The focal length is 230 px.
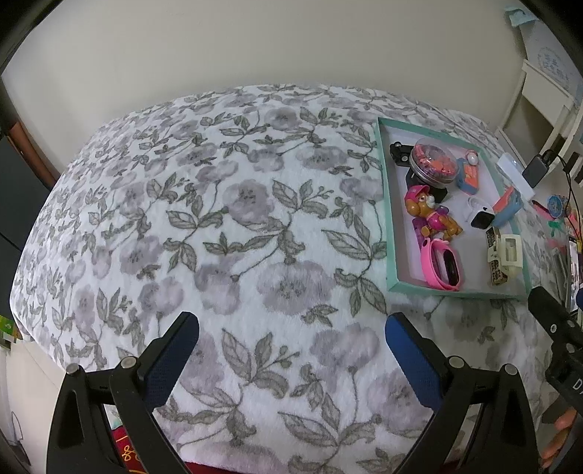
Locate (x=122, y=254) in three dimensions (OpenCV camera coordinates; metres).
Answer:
(-0.241, 0.021, 0.258)

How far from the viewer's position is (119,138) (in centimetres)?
44.8

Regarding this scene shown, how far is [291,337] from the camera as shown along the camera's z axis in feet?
0.660

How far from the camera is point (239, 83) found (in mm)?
495

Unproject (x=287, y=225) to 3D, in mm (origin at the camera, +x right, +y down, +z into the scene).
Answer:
(-5, -14, 265)

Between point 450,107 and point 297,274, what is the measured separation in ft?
2.019

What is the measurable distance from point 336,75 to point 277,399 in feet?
2.069

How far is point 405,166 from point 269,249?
238 mm

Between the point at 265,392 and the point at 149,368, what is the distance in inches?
5.98

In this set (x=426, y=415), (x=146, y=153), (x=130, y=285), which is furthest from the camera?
(x=146, y=153)

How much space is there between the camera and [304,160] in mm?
321

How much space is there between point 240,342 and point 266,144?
0.291m

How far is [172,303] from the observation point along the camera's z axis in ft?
0.728

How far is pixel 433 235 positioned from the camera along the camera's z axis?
244 millimetres

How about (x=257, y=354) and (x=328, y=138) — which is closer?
(x=257, y=354)

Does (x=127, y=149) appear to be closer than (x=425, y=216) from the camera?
No

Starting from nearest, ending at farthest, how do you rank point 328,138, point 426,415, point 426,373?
point 426,373
point 426,415
point 328,138

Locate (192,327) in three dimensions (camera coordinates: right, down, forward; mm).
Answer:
(-49, 44, 99)

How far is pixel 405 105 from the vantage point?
0.418 m

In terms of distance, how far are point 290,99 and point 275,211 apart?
0.308 meters

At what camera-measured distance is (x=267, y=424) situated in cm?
15.6

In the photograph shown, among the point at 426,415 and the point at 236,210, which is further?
the point at 236,210

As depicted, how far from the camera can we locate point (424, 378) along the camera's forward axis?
0.211ft
